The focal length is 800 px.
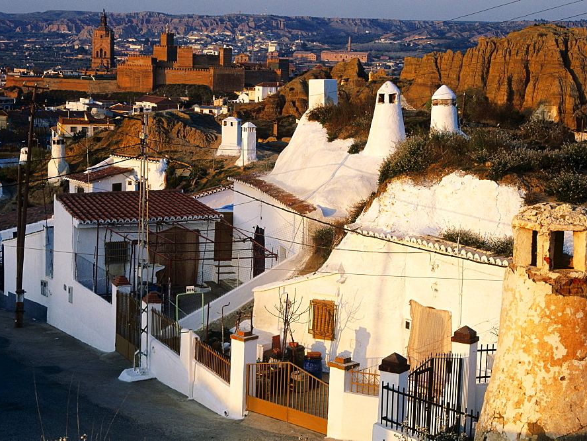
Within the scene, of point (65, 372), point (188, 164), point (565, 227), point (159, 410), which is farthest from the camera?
point (188, 164)

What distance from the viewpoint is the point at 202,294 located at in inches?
698

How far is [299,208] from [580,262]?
525 inches

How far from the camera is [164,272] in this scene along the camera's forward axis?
69.1 ft

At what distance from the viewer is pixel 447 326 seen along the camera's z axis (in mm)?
14044

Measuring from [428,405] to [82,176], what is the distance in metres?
29.2

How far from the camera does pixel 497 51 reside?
1949 inches

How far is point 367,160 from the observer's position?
69.1 feet

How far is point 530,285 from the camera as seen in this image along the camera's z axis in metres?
6.22

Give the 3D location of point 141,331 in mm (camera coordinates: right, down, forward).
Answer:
(-3059, 2233, 16156)

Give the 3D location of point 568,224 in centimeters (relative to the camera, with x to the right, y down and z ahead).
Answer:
(210, 3, 609)

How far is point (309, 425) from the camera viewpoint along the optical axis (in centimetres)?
1220

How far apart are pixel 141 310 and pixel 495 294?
23.3 ft

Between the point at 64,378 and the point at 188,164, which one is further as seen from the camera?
the point at 188,164

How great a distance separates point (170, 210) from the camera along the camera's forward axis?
21.5 metres

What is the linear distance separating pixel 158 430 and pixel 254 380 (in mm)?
1740

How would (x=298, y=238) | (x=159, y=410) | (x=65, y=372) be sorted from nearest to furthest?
(x=159, y=410) < (x=65, y=372) < (x=298, y=238)

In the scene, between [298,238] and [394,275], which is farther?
[298,238]

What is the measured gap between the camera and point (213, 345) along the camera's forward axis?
14.9m

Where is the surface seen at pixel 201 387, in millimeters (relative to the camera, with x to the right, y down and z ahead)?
(-1632, 2942, 14165)

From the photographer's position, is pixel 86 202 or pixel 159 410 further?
pixel 86 202

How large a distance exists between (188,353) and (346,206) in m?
6.48

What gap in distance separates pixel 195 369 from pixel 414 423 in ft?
21.4
